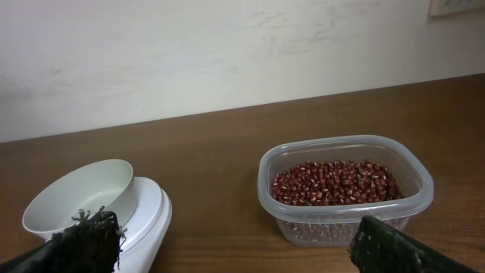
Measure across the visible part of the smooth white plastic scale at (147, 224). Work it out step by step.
Physical size: about 4.6 cm
Opposite edges: (126, 224), (165, 232)
Size in pixels = sqrt((165 - 126)^2 + (232 - 224)^2) = 40 px
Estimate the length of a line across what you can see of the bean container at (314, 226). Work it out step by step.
Physical size: about 15.7 cm
Opposite edges: (259, 200), (432, 181)
Size in pixels = sqrt((432 - 259)^2 + (200 - 181)^2) = 174 px
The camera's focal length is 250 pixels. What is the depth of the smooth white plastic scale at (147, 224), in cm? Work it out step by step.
Depth = focal length * physical size / size in pixels = 250 * 4.6 / 40 = 28.8 cm
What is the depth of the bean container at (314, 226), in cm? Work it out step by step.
Depth = focal length * physical size / size in pixels = 250 * 15.7 / 174 = 22.6 cm
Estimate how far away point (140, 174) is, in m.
0.452
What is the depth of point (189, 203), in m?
0.359
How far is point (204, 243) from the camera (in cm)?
29.4
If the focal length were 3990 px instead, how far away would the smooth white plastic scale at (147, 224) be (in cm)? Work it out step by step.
Depth = focal length * physical size / size in pixels = 3990 * 4.6 / 40 = 458.9 cm
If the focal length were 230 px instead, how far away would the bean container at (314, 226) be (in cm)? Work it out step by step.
Depth = focal length * physical size / size in pixels = 230 * 15.7 / 174 = 20.8 cm
